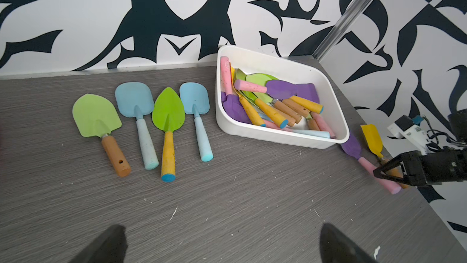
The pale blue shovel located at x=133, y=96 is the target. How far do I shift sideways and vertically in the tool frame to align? You'd move 18.8 cm to the left and 6.2 cm down.
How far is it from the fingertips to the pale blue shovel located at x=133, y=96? I'd put it at 41.3 cm.
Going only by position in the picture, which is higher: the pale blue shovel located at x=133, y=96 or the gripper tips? In the picture, the pale blue shovel located at x=133, y=96 appears higher than the gripper tips.
